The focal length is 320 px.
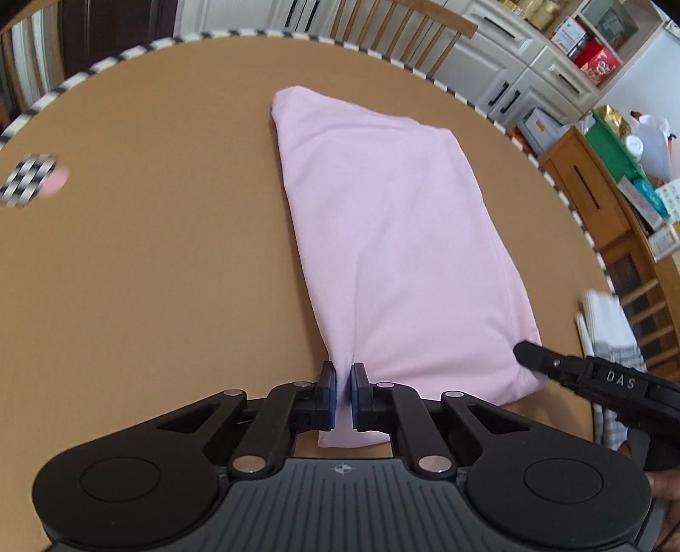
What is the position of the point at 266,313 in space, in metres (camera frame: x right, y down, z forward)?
(-0.044, 0.010, 0.173)

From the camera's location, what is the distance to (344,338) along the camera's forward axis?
0.156 meters

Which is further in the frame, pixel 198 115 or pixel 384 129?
pixel 384 129

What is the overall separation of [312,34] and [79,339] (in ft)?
3.705

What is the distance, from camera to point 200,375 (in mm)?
144

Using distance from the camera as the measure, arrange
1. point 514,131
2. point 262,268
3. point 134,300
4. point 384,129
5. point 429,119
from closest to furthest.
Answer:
point 134,300 < point 262,268 < point 384,129 < point 429,119 < point 514,131

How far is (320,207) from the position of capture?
20.9cm

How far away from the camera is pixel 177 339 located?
146 millimetres

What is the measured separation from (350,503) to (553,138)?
4.170 ft

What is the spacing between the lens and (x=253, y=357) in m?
0.160

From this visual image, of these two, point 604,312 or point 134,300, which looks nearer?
point 134,300

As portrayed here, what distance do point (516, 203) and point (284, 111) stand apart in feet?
1.025

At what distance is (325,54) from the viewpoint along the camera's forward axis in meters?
0.370

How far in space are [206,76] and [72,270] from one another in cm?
24.5

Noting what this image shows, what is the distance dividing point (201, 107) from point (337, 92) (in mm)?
166

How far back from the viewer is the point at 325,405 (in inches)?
3.84

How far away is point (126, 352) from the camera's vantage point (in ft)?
0.432

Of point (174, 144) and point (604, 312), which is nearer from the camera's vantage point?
point (174, 144)

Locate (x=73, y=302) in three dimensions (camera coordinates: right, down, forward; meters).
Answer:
(-0.149, 0.004, 0.127)

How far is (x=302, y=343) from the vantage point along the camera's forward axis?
0.571 feet

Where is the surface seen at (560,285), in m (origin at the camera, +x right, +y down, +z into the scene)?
(0.271, -0.011, 0.341)

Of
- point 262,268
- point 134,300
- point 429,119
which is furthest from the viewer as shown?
point 429,119

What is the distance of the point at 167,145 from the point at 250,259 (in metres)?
0.122
